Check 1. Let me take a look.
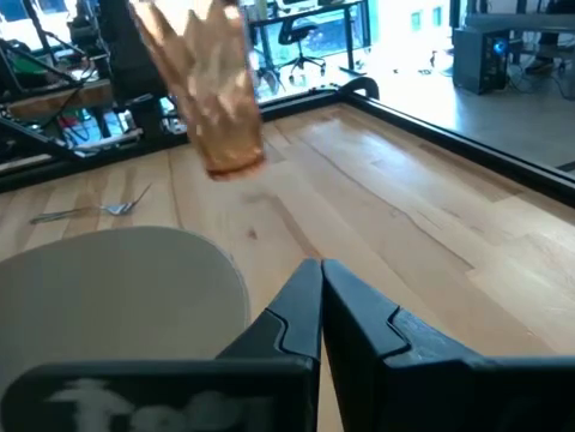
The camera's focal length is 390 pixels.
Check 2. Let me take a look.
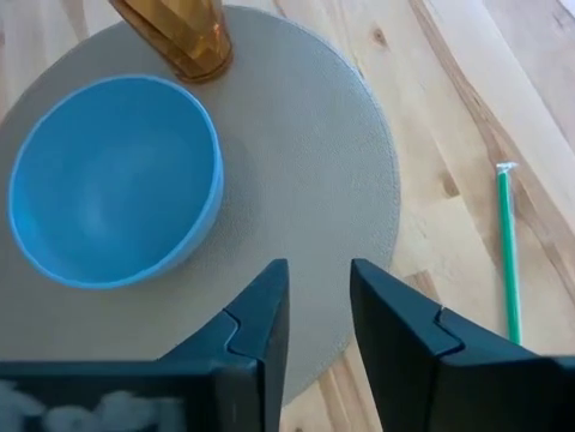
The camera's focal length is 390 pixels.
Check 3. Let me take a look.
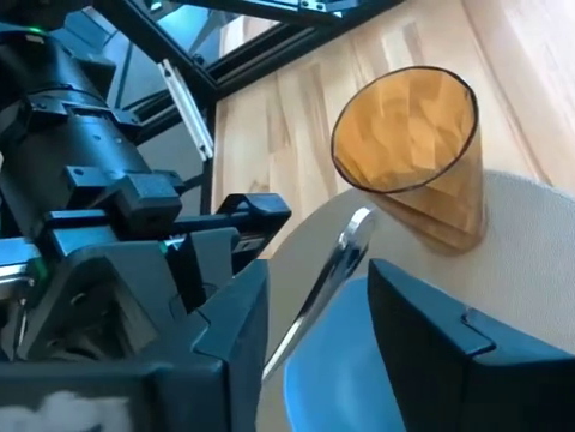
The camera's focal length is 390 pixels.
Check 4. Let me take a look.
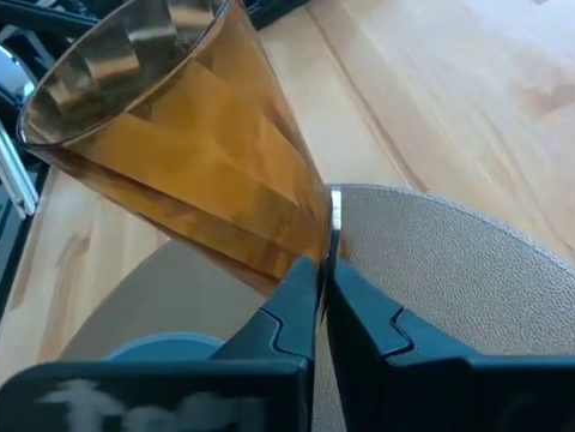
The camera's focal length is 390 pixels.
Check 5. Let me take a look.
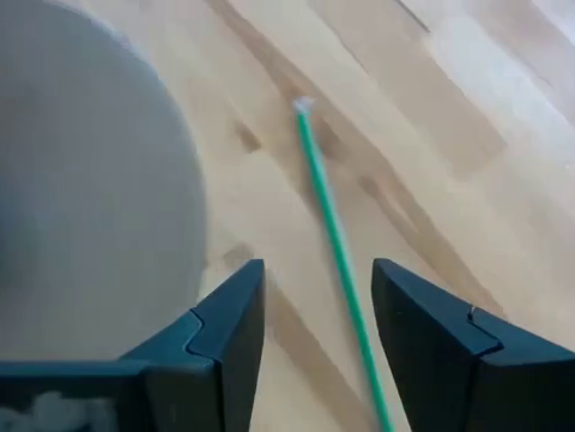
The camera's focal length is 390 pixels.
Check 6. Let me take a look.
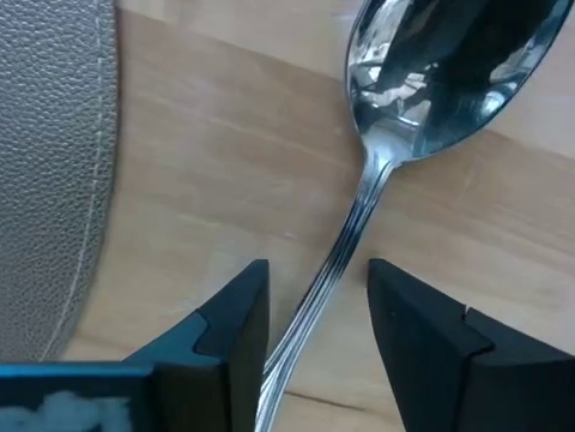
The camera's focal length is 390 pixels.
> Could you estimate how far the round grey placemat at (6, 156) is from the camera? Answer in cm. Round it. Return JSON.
{"value_cm": 10}
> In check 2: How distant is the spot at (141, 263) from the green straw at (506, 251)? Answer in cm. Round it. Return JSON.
{"value_cm": 27}
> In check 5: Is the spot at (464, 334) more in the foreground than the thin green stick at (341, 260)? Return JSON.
{"value": true}
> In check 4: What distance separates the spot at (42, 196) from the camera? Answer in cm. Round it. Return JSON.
{"value_cm": 46}
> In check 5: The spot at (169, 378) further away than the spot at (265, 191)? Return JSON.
{"value": false}
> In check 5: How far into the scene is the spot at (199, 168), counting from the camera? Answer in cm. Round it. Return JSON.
{"value_cm": 25}
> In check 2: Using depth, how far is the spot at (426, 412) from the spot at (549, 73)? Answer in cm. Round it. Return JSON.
{"value_cm": 33}
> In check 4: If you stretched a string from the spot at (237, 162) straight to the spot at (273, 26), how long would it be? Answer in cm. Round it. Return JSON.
{"value_cm": 37}
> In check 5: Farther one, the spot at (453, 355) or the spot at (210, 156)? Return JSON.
{"value": "spot at (210, 156)"}
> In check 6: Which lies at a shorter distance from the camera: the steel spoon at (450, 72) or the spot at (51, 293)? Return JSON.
{"value": "steel spoon at (450, 72)"}
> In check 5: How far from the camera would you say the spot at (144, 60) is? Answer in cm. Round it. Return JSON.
{"value_cm": 27}
